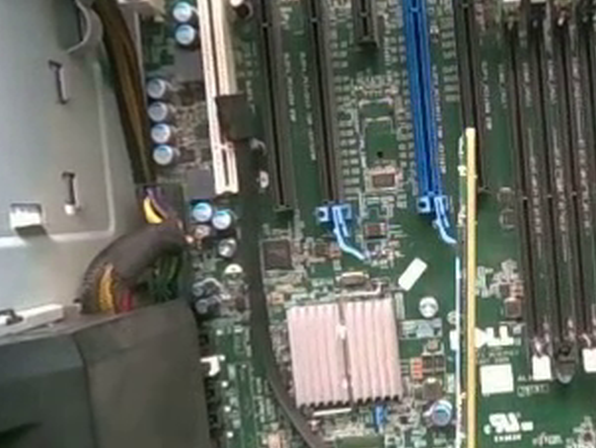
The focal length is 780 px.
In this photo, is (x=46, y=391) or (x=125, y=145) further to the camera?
(x=125, y=145)

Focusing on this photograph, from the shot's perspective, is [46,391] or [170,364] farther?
[170,364]

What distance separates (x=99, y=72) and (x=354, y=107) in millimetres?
100

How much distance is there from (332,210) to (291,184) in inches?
0.87

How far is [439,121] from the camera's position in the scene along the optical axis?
0.32 m

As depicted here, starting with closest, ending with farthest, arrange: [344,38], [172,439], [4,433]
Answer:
[4,433] → [172,439] → [344,38]

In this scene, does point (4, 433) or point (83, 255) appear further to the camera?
point (83, 255)

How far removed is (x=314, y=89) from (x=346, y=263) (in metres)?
0.07

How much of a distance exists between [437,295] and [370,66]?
0.10 meters

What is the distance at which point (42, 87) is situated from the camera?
27.8cm

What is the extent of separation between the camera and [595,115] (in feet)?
1.00

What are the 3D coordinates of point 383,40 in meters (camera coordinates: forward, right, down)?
(0.324, 0.036, -0.076)

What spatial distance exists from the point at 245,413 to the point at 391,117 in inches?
5.52

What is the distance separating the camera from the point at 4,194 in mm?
248

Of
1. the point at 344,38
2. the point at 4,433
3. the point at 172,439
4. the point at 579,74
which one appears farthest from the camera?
the point at 344,38

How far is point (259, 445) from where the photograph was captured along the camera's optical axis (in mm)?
337

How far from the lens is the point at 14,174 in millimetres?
254

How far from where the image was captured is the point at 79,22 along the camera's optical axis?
30.9 centimetres

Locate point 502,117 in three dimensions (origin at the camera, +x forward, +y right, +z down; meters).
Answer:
(0.314, 0.084, -0.044)

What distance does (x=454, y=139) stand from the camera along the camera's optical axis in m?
0.32

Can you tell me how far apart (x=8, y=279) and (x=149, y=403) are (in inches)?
2.29

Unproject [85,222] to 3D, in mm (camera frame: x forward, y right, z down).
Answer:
(296, -75, 0)

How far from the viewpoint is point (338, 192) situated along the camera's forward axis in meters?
0.33
